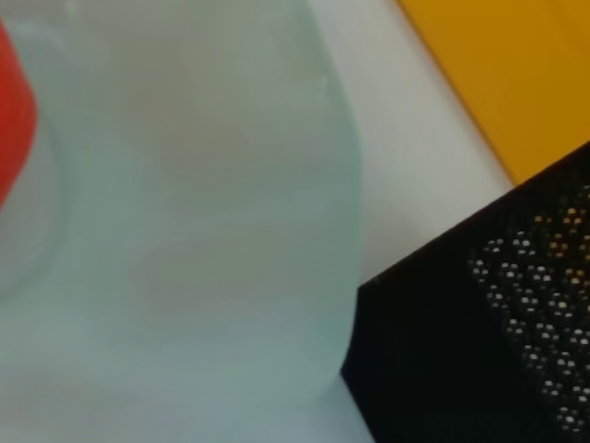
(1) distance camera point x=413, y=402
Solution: I'd say 23.9 cm.
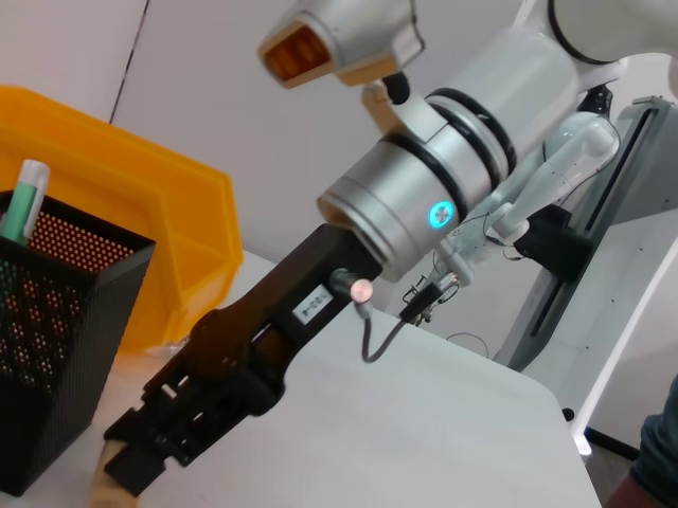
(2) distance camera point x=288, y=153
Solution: I'd say 78.0 cm.
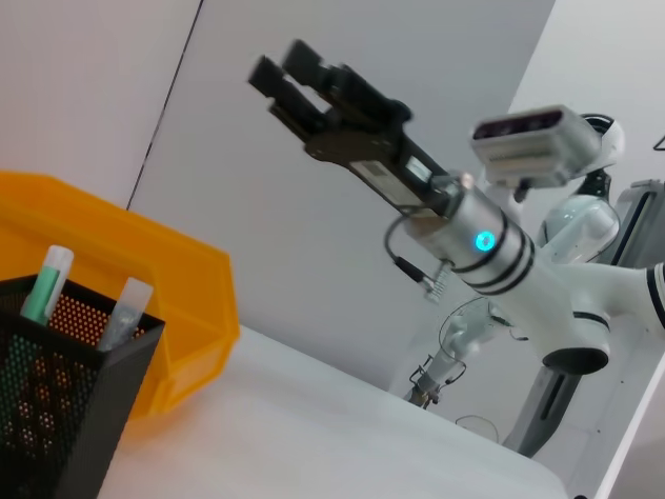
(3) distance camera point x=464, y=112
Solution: I'd say 76.7 cm.
